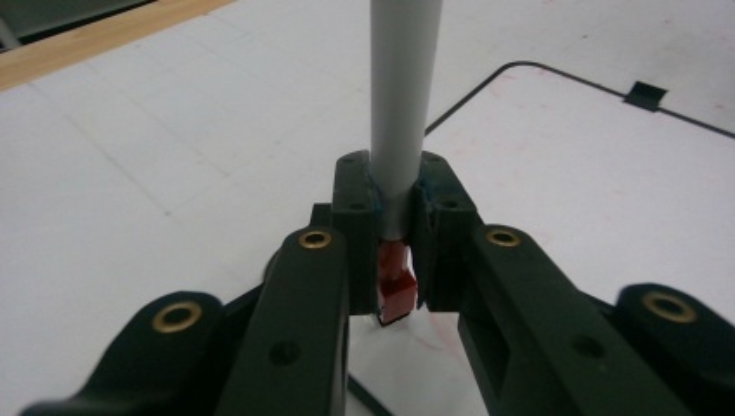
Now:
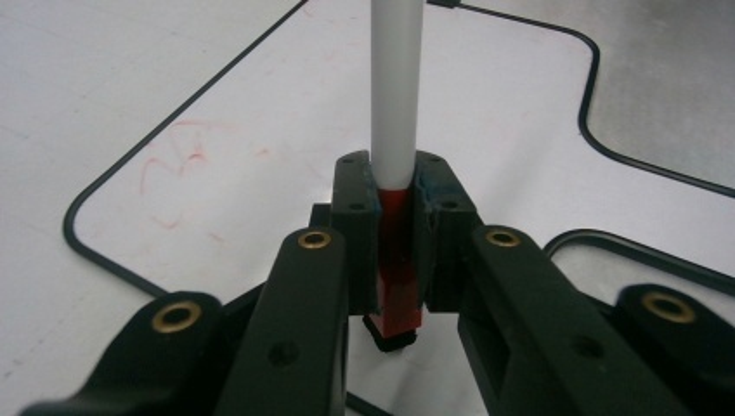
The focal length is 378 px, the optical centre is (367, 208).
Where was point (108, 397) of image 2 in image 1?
on the gripper
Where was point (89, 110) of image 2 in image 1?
[280, 156]
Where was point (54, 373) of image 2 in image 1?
out of view
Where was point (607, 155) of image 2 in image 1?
out of view
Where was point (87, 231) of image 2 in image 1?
hidden
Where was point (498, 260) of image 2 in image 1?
on the gripper
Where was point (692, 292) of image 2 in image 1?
out of view
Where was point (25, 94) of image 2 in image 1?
[225, 130]
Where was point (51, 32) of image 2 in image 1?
[249, 71]
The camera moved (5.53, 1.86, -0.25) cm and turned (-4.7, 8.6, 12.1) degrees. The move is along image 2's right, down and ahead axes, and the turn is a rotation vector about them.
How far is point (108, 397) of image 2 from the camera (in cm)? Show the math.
In image 1: it moves with the camera, so can't triangulate
Depth ≈ 4.5 cm
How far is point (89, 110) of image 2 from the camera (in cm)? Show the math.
In image 1: (280, 156)
Lens distortion: small
With the camera's turn undone = (280, 156) rotated by (4.7, -8.6, -12.1) degrees = (203, 148)
Disparity in x = 203 − 89 = 114 px
Pixels from centre = 203 − 367 = -164 px
Depth = (focal length × move right − pixels from centre × move ahead) / disparity = (378 × 5.53 − (-164) × (-0.25)) / 114 = (2090.34 − 41) / 114 = 2049.34 / 114 = 18.0 cm
